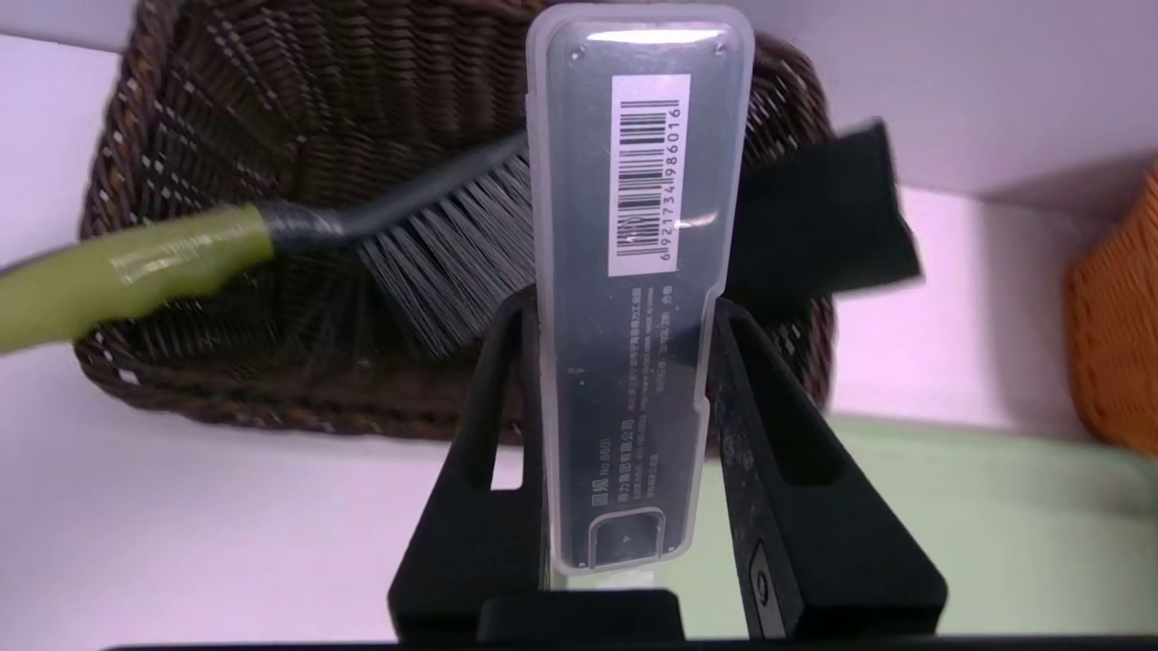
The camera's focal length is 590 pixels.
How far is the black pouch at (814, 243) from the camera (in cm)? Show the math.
True size ≈ 6.0 cm
Edges: (791, 155), (827, 292)
Size in the image = √((827 - 791)² + (292 - 155)²) = 142 px
Depth = focal length · true size / size in the image = 590 · 6.0 / 142 = 24.9 cm
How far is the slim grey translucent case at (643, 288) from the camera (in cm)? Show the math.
True size ≈ 4.1 cm
Edges: (538, 288), (722, 288)
Size in the image = 722 - 538 = 184 px
Depth = focal length · true size / size in the image = 590 · 4.1 / 184 = 13.1 cm
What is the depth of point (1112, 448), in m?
0.380
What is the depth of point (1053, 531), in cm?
36.1
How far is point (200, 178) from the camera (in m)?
0.259
